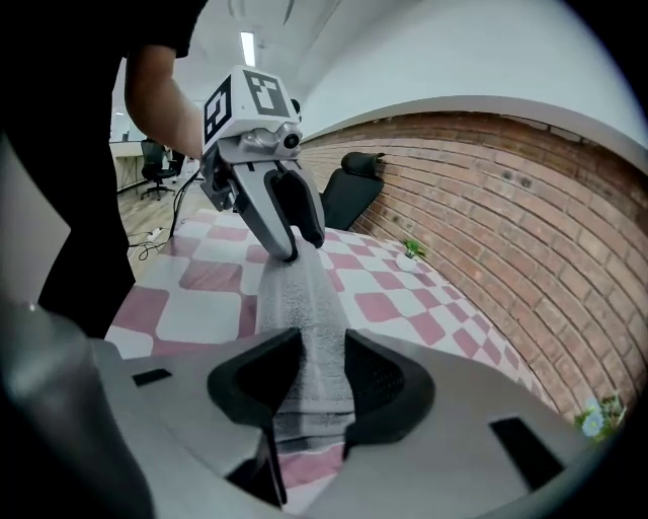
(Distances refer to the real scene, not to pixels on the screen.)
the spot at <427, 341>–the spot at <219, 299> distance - 32.2 centimeters.
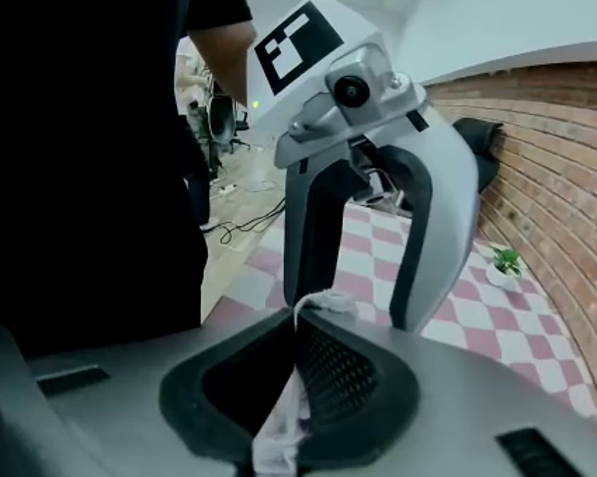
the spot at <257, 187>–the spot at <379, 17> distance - 413.1 centimeters.
